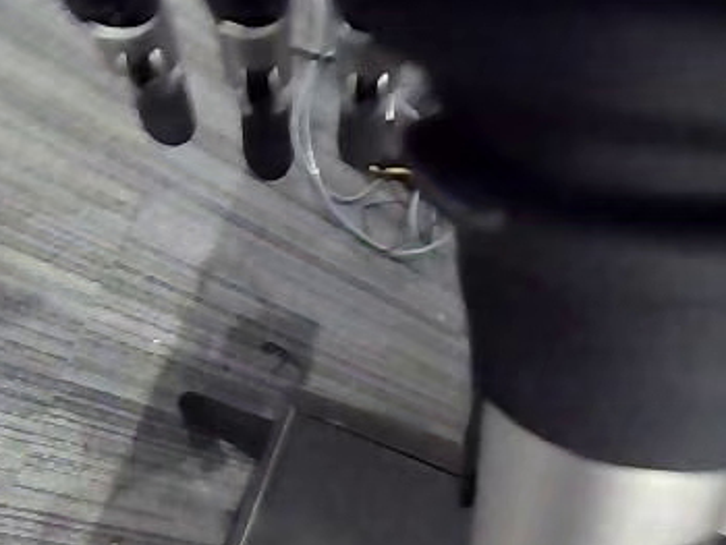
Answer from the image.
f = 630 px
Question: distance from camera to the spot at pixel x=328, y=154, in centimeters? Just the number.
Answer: 69.8

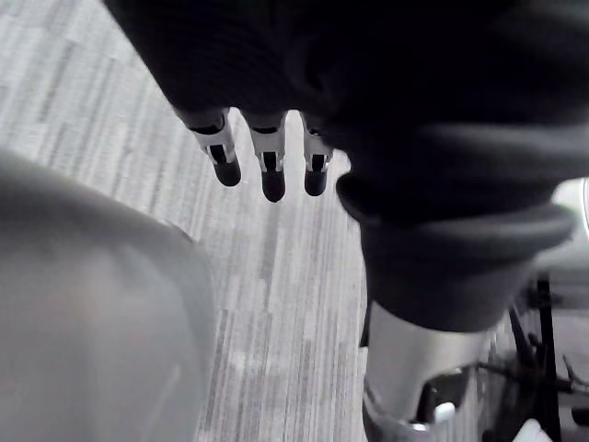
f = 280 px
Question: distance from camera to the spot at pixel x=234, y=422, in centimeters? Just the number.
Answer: 54.6

